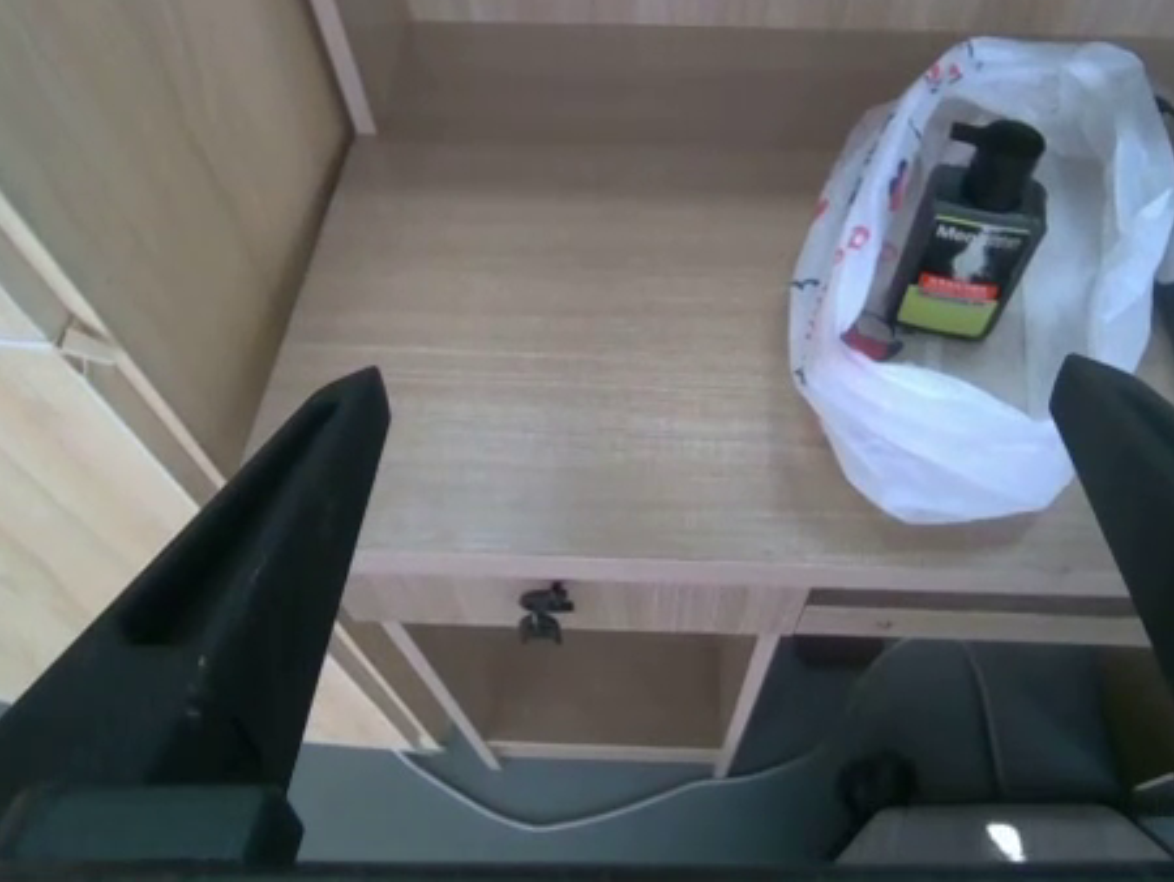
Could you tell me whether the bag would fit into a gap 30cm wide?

Yes.

